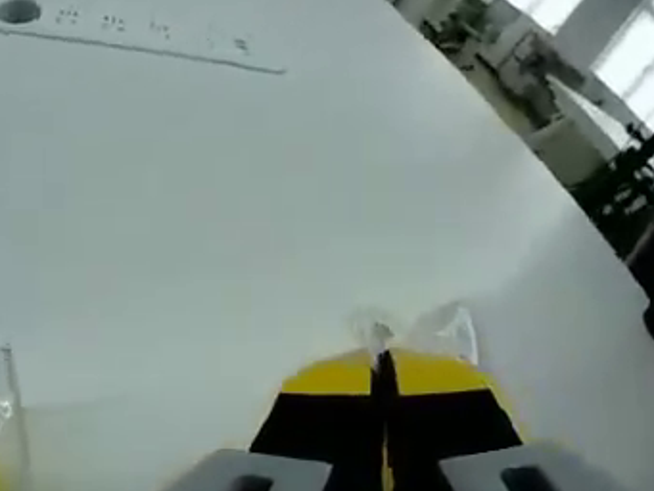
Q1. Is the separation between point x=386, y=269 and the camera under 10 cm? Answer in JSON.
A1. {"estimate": false}

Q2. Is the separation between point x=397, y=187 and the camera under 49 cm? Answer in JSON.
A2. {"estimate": true}

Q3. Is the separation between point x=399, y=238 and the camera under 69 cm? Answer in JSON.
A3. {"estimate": true}

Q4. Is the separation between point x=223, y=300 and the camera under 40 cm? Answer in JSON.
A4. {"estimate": true}

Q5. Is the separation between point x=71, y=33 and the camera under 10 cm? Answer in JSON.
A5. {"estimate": false}

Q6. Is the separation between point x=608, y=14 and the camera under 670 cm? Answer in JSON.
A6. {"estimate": true}

